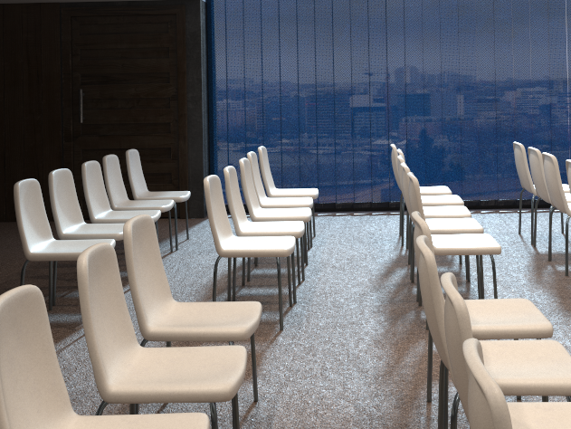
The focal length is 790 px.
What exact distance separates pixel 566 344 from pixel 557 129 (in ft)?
16.0

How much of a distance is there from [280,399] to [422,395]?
0.66 metres

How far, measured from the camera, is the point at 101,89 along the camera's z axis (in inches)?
355

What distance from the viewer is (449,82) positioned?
29.0ft

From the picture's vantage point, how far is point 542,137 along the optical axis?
884cm

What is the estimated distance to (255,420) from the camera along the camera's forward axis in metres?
3.69

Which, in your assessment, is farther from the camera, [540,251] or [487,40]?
[487,40]

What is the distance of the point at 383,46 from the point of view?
884 cm

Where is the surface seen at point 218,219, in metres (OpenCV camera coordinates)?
(-0.43, 0.02, 5.24)

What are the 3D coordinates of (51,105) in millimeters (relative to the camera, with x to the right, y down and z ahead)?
(-2633, -1232, 9053)

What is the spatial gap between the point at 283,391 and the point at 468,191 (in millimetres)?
5523

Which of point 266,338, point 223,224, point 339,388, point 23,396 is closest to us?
point 23,396

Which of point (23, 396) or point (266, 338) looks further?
point (266, 338)

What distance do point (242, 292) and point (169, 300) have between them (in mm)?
2079

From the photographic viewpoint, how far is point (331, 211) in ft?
30.5

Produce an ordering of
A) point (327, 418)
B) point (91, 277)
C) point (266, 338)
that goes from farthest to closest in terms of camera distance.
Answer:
point (266, 338), point (327, 418), point (91, 277)

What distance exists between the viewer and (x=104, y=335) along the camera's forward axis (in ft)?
9.82

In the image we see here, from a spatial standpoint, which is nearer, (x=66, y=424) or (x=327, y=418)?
(x=66, y=424)

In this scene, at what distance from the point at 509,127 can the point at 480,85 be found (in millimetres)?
580

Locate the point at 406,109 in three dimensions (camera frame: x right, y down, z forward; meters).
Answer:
(1.38, -1.17, 8.90)

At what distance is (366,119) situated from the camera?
900 centimetres

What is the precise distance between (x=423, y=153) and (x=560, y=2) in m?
2.33

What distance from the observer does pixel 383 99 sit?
8939mm
